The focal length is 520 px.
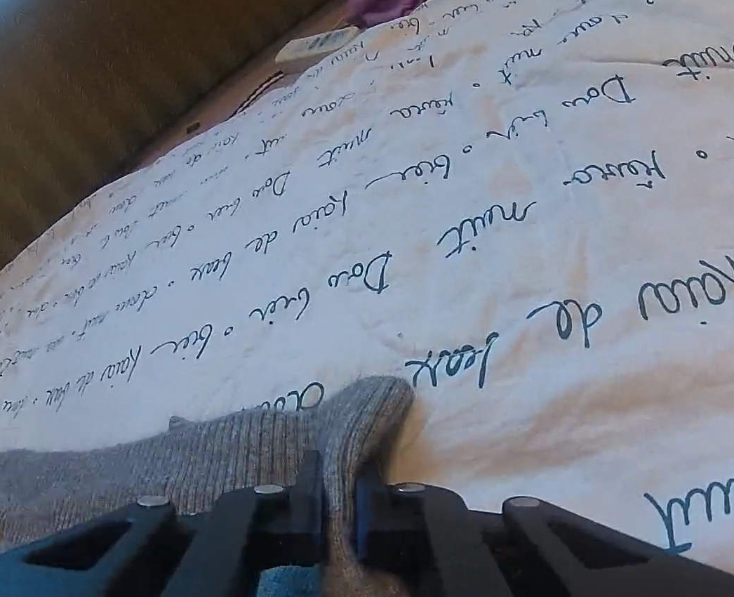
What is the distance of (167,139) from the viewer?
0.976 metres

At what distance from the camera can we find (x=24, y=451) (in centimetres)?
27.9

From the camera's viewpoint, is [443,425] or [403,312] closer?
[443,425]

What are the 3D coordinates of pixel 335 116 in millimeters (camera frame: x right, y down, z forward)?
(-22, -132, 365)

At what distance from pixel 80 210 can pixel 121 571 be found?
0.673 metres

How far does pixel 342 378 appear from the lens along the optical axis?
0.189m

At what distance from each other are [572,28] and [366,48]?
0.700 feet

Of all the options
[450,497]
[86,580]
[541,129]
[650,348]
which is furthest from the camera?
[541,129]

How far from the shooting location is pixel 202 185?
1.389 ft

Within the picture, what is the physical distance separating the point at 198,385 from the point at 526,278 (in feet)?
0.510

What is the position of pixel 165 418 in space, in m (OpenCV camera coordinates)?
(-0.095, 0.056, 0.231)

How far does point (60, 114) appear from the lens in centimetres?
87.7

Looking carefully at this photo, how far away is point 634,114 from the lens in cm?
19.7

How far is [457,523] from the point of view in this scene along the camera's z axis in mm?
79

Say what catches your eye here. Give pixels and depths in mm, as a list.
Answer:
- grey ribbed-knit garment [119,468]: 180 mm
- ribbed olive headboard [119,53]: 912 mm

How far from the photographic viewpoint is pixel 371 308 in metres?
0.209

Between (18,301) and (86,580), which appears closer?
(86,580)

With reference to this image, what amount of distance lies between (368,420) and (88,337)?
0.985 feet
